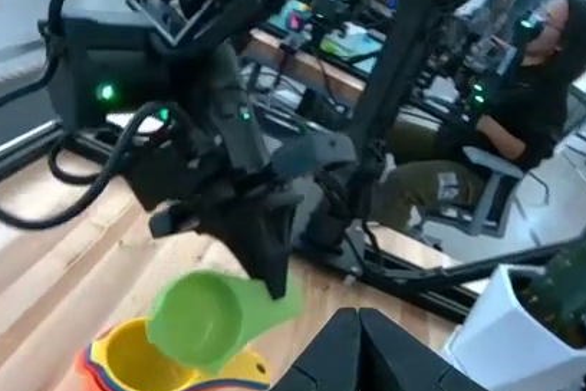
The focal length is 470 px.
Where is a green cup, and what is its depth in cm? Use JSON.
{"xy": [216, 309], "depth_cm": 33.2}
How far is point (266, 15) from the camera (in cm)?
31.0
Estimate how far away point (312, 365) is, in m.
0.075
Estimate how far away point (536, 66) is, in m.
1.750
